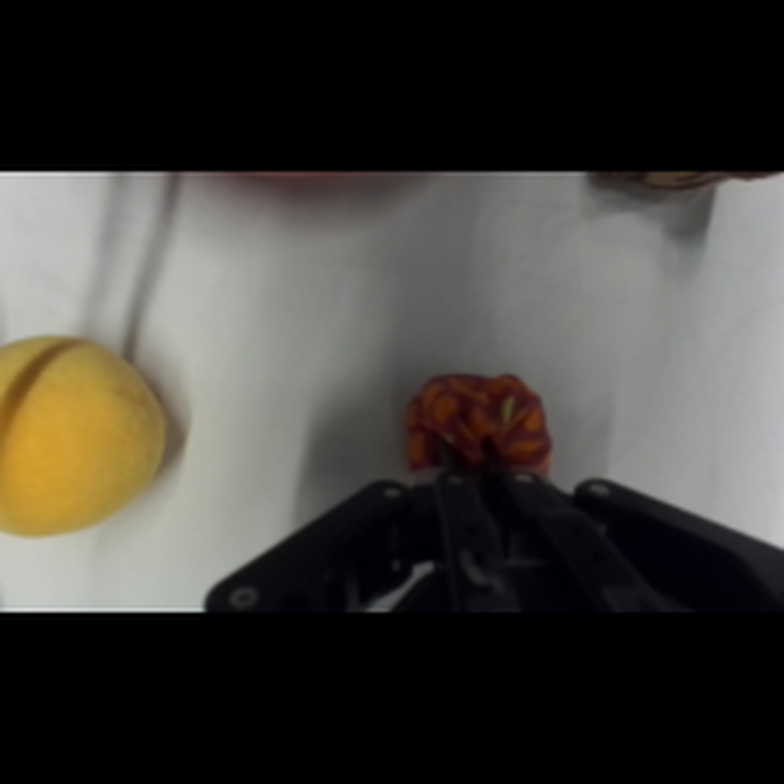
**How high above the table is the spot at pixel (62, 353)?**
~4.3 centimetres

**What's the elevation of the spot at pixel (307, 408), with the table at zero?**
~0.0 centimetres

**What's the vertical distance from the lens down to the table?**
~18.7 centimetres

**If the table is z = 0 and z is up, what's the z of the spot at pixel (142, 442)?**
~3.6 centimetres

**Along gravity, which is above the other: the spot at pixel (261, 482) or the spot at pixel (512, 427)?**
The spot at pixel (512, 427)

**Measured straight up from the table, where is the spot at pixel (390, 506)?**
~8.1 centimetres

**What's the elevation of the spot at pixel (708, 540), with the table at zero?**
~10.2 centimetres

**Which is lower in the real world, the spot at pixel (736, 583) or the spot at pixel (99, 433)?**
The spot at pixel (99, 433)

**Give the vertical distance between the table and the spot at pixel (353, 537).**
~9.1 centimetres

